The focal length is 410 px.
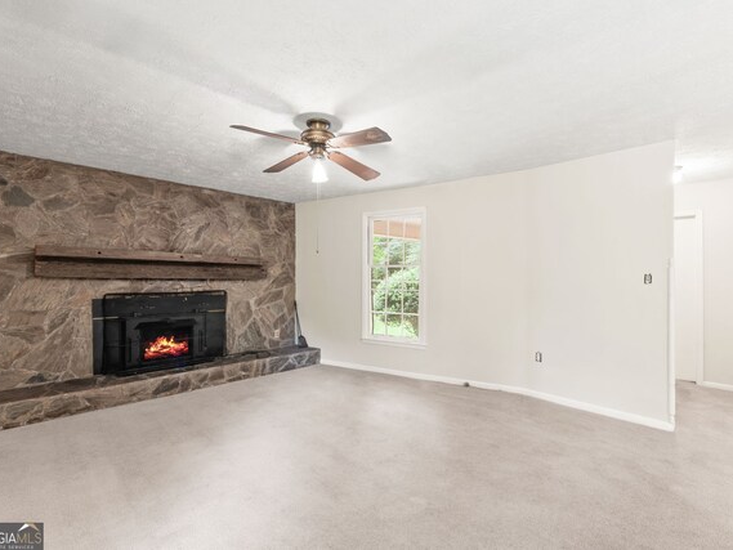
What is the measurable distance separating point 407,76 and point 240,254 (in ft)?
13.0

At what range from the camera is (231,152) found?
3789 mm

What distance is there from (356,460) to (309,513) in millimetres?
674

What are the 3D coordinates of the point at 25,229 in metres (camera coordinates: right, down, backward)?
(-3.29, -0.44, -3.98)

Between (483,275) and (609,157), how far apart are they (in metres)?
1.71

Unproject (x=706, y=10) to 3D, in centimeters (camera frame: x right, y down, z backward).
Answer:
(149, -115, -175)

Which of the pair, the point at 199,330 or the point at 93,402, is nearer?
the point at 93,402

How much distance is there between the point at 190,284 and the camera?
520 cm

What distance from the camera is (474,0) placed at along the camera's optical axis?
66.6 inches

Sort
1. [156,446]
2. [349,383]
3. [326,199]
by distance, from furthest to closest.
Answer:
[326,199] > [349,383] > [156,446]

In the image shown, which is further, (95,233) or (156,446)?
(95,233)

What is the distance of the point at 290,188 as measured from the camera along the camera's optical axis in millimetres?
5320

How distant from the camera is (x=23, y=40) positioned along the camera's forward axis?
2.04 meters

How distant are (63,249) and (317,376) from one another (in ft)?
10.1

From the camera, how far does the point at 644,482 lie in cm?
252

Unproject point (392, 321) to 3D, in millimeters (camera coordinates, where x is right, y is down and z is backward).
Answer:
(357, 636, -5569)

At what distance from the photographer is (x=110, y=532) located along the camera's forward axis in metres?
2.05

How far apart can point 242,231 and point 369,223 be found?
1768 mm

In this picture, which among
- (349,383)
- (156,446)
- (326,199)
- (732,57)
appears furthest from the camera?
(326,199)

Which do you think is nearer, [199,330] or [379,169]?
[379,169]

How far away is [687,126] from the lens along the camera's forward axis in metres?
3.08

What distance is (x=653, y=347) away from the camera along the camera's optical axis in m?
3.51

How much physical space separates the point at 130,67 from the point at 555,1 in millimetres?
2197
